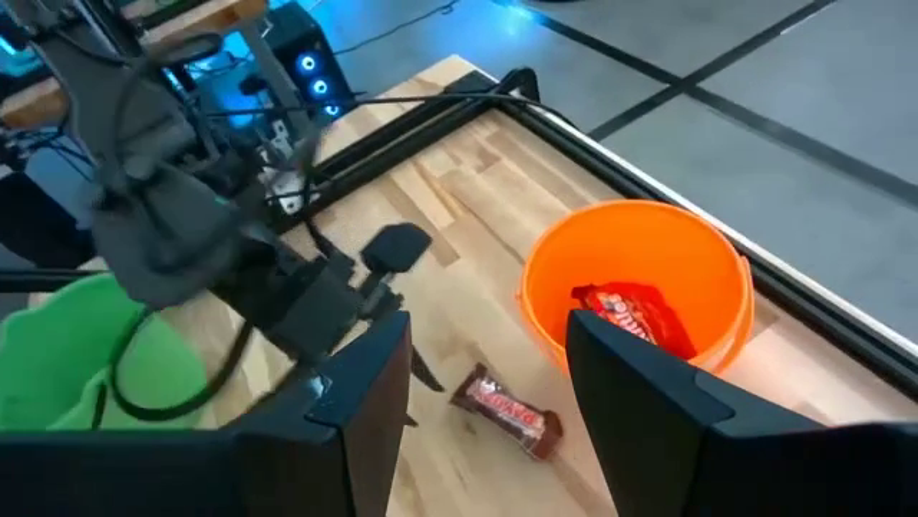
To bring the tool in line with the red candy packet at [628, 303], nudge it right.
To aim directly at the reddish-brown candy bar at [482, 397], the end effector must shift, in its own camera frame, down.
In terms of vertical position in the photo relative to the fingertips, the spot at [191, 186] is further up.
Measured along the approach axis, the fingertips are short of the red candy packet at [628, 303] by 250 millimetres.
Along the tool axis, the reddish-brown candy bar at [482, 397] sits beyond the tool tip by 231 millimetres.
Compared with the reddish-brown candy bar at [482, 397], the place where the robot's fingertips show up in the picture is higher.
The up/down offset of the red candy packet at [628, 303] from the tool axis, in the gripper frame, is 115 millimetres down.
